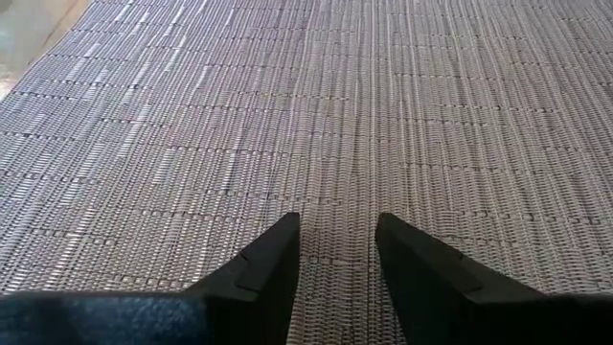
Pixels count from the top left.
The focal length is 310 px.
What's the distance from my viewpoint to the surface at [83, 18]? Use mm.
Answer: 204 millimetres
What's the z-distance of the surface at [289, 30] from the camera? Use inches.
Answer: 7.8 inches
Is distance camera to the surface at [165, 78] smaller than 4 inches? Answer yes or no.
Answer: no
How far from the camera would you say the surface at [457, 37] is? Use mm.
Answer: 194 millimetres
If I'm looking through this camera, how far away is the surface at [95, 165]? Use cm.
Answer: 13.9 centimetres
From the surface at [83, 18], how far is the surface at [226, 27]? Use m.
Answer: 0.097 metres
